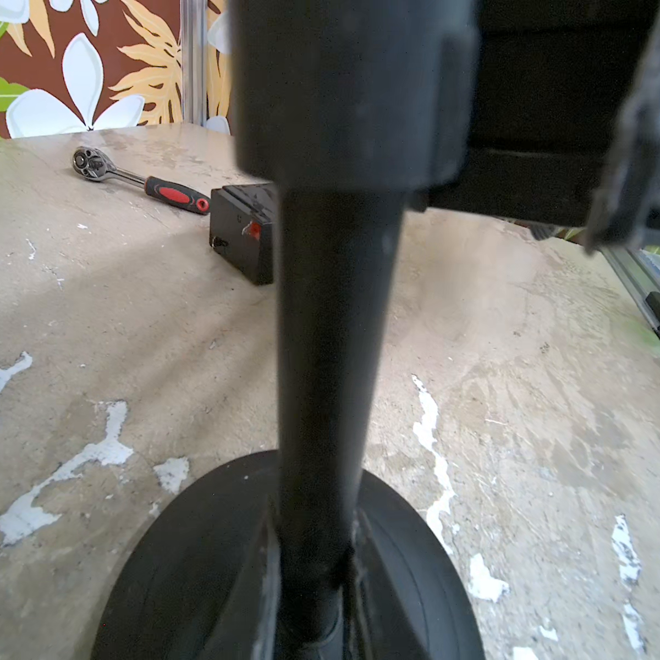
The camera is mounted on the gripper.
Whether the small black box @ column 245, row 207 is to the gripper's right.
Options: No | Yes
No
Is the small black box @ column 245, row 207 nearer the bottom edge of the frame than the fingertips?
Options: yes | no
no
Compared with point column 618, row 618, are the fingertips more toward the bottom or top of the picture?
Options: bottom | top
top
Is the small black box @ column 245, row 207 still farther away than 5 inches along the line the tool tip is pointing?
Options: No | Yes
Yes
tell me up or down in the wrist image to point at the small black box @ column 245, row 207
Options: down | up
up
